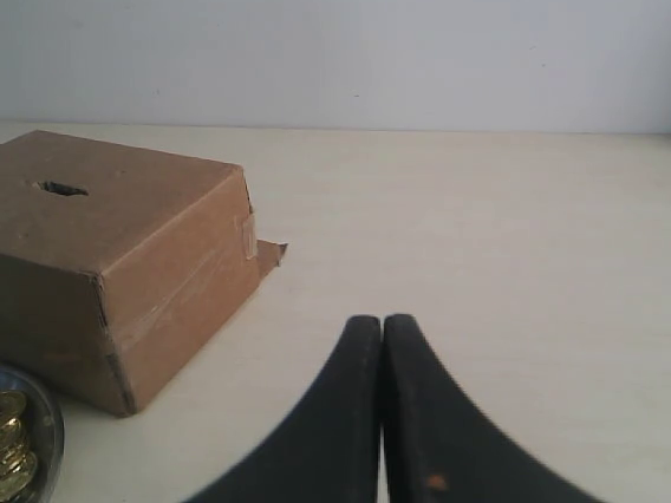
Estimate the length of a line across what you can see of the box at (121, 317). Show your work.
Real size ≈ 17.2 cm
Opposite edges: (106, 410), (150, 150)
Size in pixels = √((150 - 106)² + (410 - 150)²) = 264 px
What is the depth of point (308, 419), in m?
0.077
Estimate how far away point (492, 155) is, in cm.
63.7
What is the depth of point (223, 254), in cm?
38.9
